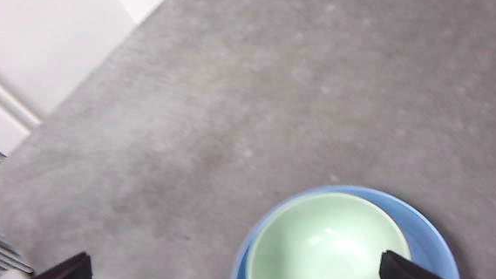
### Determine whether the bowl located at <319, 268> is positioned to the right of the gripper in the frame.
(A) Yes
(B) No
A

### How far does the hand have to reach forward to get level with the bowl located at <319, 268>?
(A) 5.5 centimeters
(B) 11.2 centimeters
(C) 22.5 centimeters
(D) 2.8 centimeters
C

